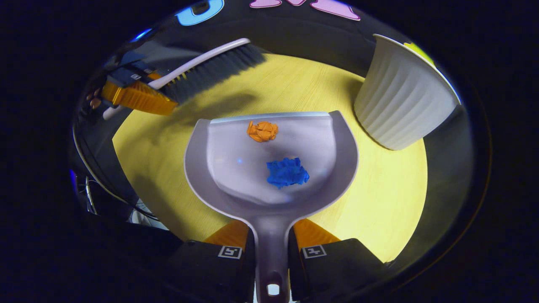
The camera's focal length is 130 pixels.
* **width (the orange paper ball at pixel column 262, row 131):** 0.040 metres
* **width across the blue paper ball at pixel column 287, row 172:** 0.044 metres
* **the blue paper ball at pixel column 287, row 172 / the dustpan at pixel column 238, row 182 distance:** 0.062 metres
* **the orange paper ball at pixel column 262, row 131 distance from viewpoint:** 0.170 metres
